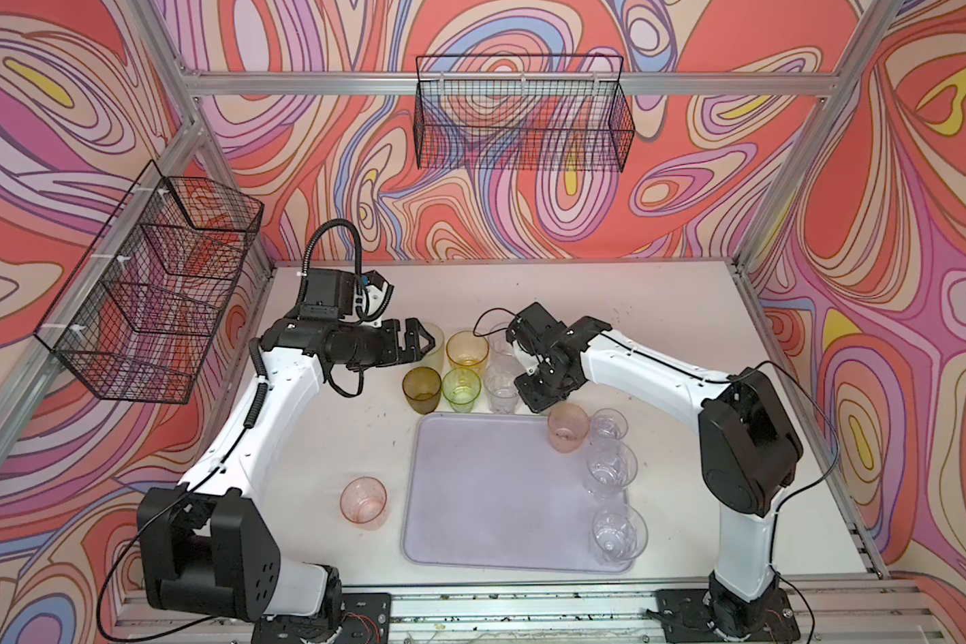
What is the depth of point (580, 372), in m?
0.665
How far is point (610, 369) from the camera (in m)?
0.624
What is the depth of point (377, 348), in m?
0.723
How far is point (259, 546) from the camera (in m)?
0.439
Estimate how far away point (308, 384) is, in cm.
55.0
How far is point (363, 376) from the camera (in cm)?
72.7
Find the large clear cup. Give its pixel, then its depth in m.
(618, 535), 0.825 m
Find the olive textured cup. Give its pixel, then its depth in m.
(422, 385), 0.975 m
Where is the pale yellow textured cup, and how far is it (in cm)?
(434, 358), 94.5 cm
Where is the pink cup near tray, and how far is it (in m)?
(363, 501), 0.861 m
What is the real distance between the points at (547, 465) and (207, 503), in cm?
61.3
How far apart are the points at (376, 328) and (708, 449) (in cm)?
46.7
